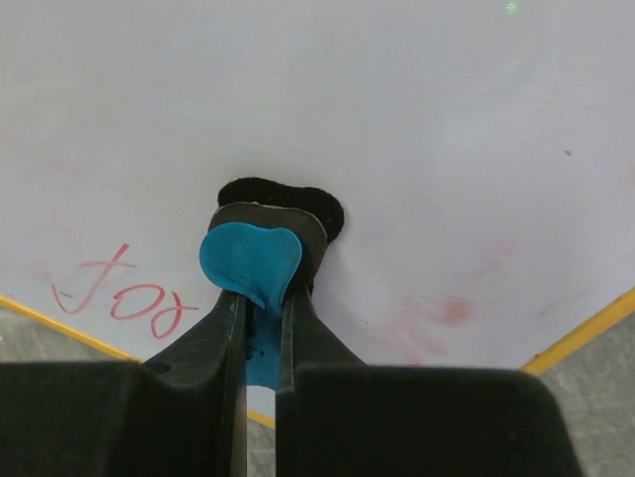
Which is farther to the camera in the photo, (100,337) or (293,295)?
(100,337)

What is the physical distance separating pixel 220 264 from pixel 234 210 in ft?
0.060

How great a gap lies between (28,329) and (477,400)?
0.234m

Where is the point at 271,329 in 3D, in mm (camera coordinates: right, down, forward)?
(-13, 25, 119)

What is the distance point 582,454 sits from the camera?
10.30 inches

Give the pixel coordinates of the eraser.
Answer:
(252,262)

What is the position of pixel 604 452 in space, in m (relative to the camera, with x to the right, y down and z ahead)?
(0.169, 0.126, 0.264)

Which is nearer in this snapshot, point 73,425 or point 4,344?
point 73,425

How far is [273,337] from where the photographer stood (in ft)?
0.391

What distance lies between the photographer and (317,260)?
0.124m

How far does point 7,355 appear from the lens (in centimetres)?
20.3

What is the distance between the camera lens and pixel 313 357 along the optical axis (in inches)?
3.35

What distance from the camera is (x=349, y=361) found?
0.276ft

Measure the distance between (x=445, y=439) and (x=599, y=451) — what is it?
300 mm

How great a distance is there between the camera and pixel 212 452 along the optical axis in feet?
0.224

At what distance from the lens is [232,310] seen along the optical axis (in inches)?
4.43

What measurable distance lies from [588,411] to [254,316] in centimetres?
24.2

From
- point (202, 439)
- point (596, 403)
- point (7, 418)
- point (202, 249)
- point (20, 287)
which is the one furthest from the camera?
point (596, 403)
